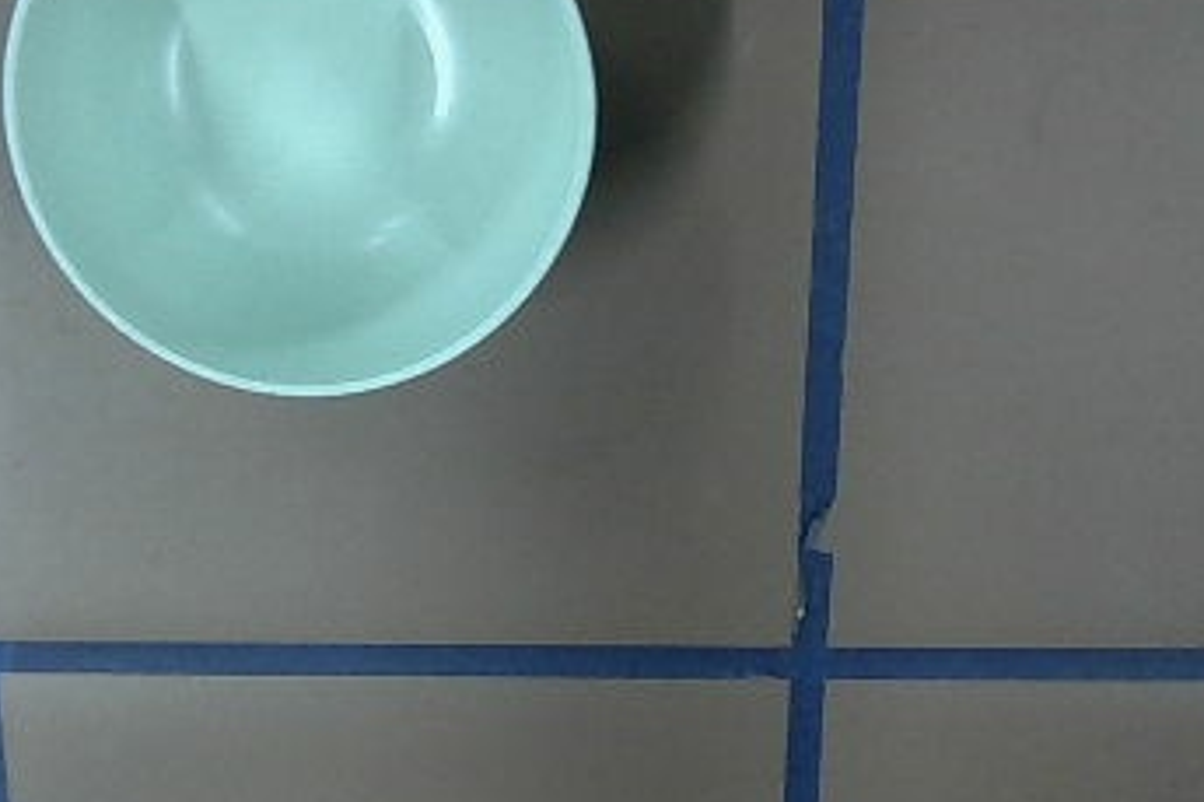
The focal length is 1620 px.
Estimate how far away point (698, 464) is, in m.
0.44
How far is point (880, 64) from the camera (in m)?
0.41
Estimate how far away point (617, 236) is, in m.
0.42
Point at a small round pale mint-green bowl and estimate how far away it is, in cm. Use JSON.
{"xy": [302, 64], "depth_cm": 41.2}
